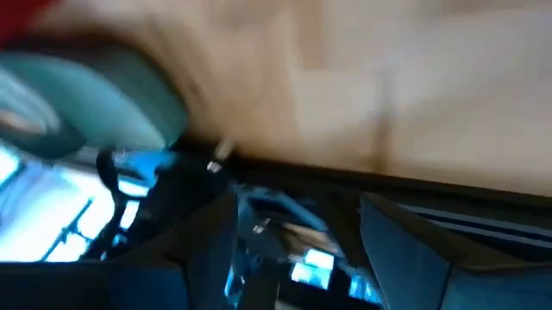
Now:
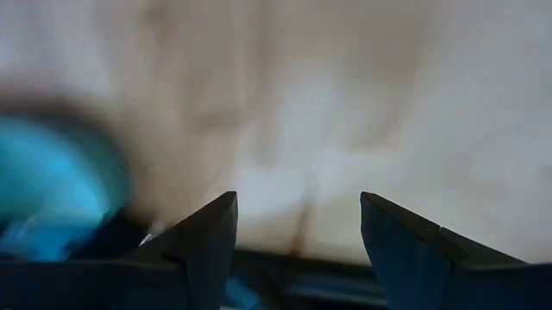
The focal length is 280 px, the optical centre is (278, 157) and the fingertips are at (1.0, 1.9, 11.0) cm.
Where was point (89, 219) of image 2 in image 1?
[153, 148]
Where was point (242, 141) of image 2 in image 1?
[284, 37]
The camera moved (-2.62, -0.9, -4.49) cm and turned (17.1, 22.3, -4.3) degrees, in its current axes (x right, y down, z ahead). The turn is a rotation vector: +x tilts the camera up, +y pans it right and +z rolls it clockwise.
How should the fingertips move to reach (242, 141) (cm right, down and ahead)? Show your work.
In image 1: (284, 37)
Lens distortion: small
Without the rotation = (284, 37) rotated by (-17.1, -22.3, 4.3) degrees = (180, 120)
Disparity in x = 180 − 242 = -62 px
Pixels from centre = 180 − 278 = -98 px
Depth = (focal length × move right − pixels from centre × move ahead) / disparity = (280 × (-2.62) − (-98) × (-4.49)) / (-62) = (-733.6 − 440.02) / (-62) = -1173.62 / (-62) = 18.9 cm
Right of the camera = (x − centre x) × depth / focal length = (242 − 278) × 18.9 / 280 = -2.4 cm
Down from the camera = (y − centre y) × depth / focal length = (141 − 157) × 18.9 / 280 = -1.1 cm
From the fingertips = (right, down, depth) − fingertips = (-2.4, -1.1, 18.9) − (1.0, 1.9, 11.0) = (-3.4, -3.0, 7.9) cm
Between the fingers? no
